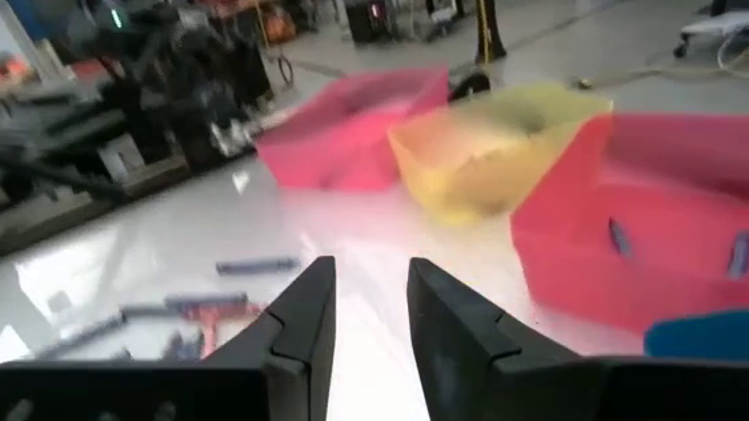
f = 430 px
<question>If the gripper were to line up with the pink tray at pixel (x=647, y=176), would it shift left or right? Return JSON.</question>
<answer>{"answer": "right"}</answer>
